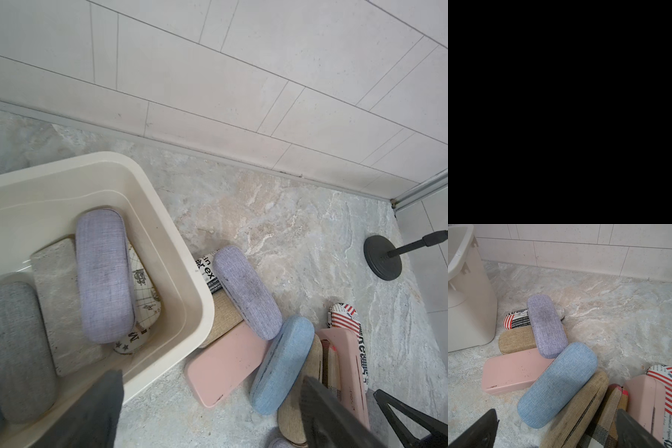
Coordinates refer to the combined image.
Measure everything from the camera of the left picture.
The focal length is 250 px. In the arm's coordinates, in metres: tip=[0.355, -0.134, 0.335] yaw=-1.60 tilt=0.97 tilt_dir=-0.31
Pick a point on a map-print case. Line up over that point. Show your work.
Map-print case: at (143, 287)
Where the gripper would land: (151, 370)
Offset right in the image ~ -0.005 m
Offset up in the image ~ 0.095 m
Image right, in the arm's axes = (cos(yaw), sin(yaw)) = (cos(-1.60), sin(-1.60)) = (-0.029, -1.000)
Image up, in the arm's axes = (-sin(yaw), cos(yaw)) = (1.000, -0.029)
Move = offset right * image right + offset up * image up = -0.005 * (-0.029, -1.000) + 0.095 * (1.000, -0.029) = (0.095, 0.002) m
Target = tip + move = (0.355, -0.134) + (0.095, 0.002) = (0.450, -0.132) m
Length of the move = sqrt(0.095**2 + 0.002**2) = 0.095 m
Lined up already (within 0.02 m)? 0.095 >= 0.02, so no
